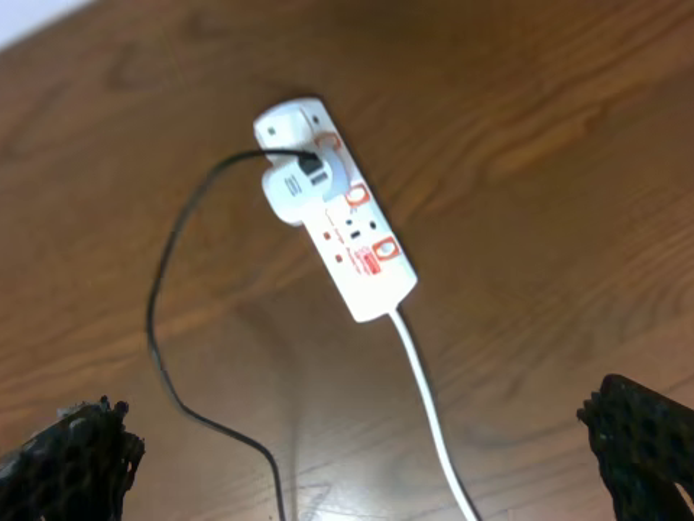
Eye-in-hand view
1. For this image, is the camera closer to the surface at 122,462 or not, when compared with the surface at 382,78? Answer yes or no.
yes
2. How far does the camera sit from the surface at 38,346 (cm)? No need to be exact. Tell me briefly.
Maybe 45 centimeters.
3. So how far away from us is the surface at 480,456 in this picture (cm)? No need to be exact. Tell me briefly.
41 centimeters or so.
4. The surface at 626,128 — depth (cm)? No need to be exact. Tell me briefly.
It's about 43 centimeters away.
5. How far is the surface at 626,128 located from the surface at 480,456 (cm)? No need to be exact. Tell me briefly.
~32 centimeters
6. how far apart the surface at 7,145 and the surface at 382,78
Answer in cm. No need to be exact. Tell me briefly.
They're about 38 centimeters apart.
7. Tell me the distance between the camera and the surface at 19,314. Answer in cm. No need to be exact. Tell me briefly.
I'd estimate 45 centimeters.
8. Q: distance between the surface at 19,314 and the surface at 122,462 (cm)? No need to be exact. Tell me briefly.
Just about 45 centimeters.
